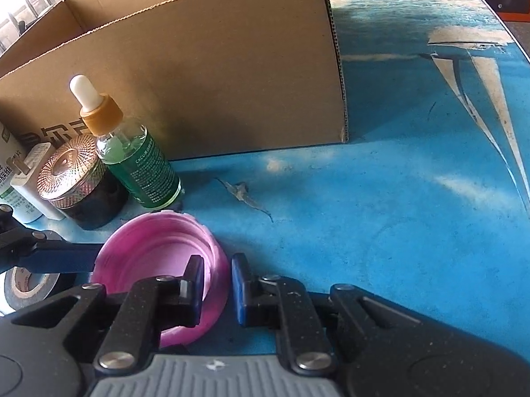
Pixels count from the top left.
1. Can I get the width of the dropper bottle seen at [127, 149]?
0.031 m.
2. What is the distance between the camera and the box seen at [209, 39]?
0.155 m.
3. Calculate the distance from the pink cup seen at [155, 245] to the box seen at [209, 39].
0.108 m.
